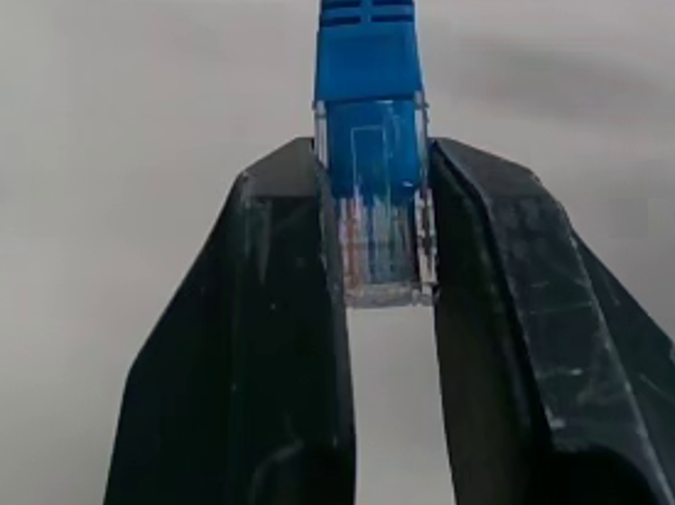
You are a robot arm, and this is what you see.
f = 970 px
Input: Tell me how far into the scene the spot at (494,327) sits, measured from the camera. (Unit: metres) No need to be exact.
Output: 0.07 metres.
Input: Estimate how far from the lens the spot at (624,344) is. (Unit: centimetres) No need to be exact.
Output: Around 7 centimetres.
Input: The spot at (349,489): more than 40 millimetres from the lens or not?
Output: Yes
